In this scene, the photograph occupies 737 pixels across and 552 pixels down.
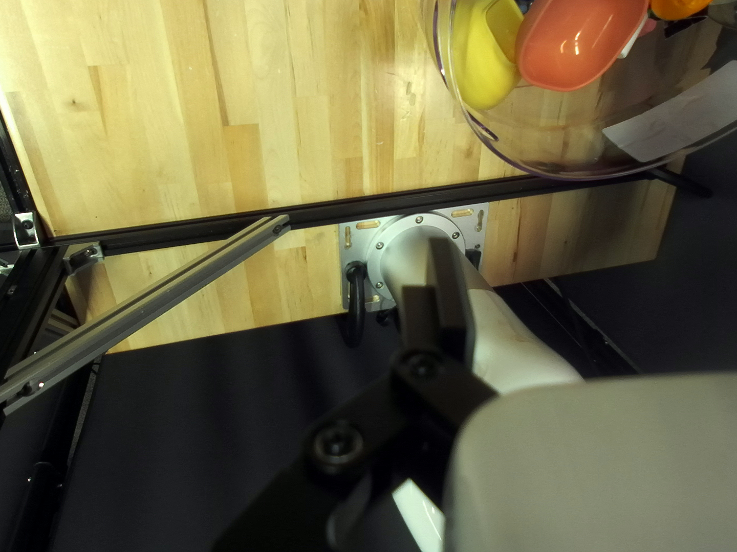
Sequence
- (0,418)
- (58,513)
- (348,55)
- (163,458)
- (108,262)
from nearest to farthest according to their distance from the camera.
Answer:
(0,418), (348,55), (108,262), (58,513), (163,458)

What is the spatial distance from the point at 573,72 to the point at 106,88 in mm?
404

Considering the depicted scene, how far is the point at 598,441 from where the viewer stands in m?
0.07

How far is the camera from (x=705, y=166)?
69.3 centimetres

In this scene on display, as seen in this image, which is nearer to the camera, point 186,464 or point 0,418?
point 0,418

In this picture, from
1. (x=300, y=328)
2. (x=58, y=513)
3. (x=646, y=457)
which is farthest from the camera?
(x=300, y=328)

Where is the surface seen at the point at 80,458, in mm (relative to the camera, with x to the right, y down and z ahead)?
(-407, 259, 777)

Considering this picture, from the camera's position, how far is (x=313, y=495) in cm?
8.8

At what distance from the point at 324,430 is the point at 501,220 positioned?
619mm

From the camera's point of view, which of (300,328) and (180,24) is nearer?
(180,24)

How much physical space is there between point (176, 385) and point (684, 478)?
3.006ft

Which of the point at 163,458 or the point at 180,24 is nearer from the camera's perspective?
the point at 180,24

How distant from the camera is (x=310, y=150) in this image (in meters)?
0.57

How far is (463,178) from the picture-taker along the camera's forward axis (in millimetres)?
640

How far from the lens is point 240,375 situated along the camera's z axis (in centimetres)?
91.3

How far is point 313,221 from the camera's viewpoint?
0.61 meters

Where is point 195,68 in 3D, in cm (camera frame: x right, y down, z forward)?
(-16.0, -19.2, 50.5)

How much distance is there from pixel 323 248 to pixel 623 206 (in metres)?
0.41

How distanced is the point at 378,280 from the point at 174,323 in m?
0.24

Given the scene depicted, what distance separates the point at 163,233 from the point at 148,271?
0.05 meters

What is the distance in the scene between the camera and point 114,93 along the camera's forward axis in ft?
1.64

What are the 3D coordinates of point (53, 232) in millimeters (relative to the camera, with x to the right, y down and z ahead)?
(-315, -44, 550)

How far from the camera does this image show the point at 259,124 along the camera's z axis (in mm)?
546
